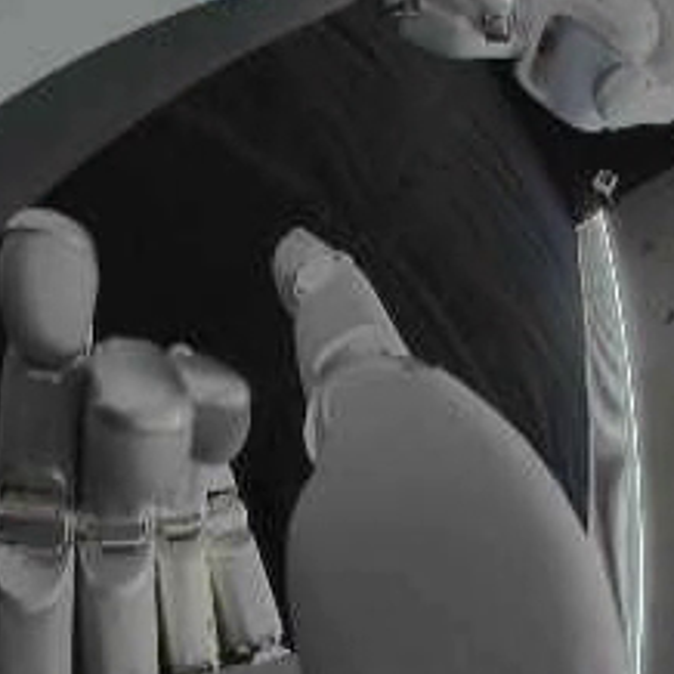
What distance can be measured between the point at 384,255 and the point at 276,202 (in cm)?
32.8

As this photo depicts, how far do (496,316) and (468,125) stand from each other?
79.1 cm

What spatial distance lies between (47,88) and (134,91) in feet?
0.349

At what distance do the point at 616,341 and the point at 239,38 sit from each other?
2.270 metres

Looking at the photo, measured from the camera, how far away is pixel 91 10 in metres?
0.172

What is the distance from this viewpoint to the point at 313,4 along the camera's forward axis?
534 millimetres

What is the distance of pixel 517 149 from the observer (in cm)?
223.5

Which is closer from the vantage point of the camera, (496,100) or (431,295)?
(431,295)

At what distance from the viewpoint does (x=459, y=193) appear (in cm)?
149.3

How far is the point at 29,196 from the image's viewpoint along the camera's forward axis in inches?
9.65

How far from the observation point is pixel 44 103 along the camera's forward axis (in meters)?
0.201

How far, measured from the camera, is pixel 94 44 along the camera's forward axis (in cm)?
19.3

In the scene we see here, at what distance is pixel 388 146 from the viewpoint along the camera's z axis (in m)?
1.248

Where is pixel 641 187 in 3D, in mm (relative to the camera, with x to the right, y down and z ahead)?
(2106, -888, 2461)

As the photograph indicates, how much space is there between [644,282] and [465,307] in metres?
1.541

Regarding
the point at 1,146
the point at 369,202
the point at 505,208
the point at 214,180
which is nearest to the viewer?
the point at 1,146

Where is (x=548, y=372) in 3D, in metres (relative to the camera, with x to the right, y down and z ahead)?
(0.898, 0.097, 1.654)

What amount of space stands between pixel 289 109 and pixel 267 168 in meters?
0.194

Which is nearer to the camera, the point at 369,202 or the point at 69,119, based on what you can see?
the point at 69,119

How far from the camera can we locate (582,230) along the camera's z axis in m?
2.736

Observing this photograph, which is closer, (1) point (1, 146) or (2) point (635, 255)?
(1) point (1, 146)

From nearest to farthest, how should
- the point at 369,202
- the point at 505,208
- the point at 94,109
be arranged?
the point at 94,109, the point at 369,202, the point at 505,208

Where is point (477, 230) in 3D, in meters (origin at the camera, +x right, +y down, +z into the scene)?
(0.524, -0.325, 1.514)
